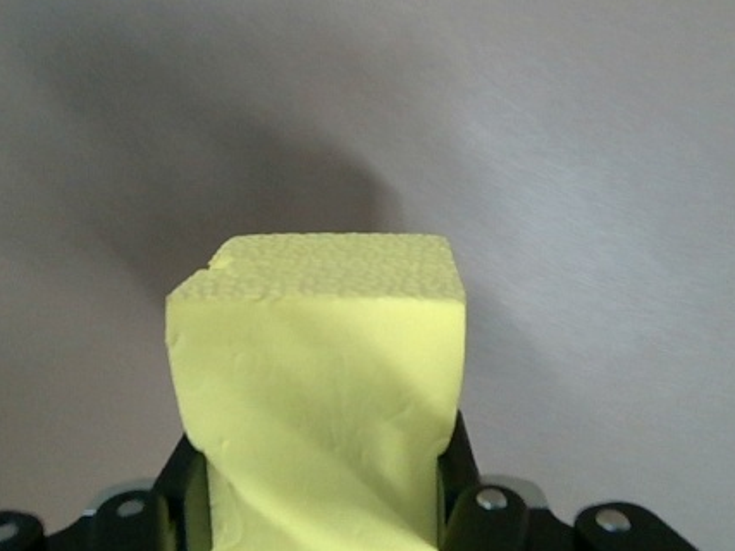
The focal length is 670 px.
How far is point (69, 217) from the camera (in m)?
0.230
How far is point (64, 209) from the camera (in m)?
0.230
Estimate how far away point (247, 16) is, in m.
0.220
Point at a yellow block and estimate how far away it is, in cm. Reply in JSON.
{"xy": [317, 343], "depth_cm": 12.0}
